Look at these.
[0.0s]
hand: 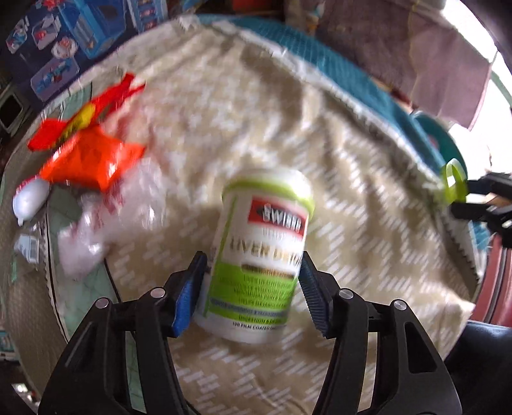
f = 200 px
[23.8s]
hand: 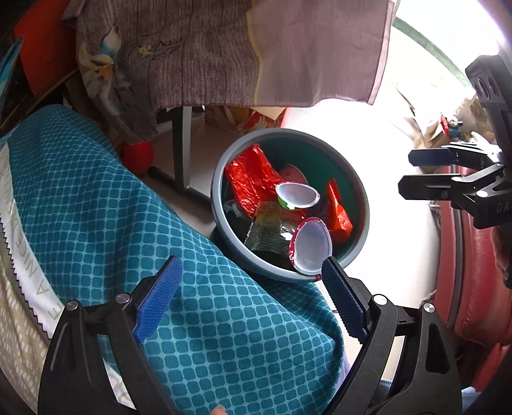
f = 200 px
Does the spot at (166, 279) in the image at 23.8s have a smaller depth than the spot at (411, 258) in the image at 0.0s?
Yes.
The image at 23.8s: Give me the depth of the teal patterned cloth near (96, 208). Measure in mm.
Roughly 157 millimeters.
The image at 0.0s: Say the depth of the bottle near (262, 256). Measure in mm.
Roughly 84 millimeters.
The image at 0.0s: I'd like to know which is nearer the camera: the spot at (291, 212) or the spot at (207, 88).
The spot at (291, 212).
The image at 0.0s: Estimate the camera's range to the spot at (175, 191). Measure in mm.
Roughly 147 millimeters.
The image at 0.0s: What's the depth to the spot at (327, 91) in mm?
Roughly 195 millimeters.
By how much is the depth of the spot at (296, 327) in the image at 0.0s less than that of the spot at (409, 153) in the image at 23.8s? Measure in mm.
46 millimeters.
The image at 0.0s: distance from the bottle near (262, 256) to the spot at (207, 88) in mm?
Roughly 207 millimeters.
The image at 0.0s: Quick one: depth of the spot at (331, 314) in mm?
Roughly 65 millimeters.
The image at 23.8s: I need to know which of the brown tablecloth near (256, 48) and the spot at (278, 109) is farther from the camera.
The spot at (278, 109).
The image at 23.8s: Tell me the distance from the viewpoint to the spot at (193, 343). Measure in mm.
Roughly 120 millimeters.
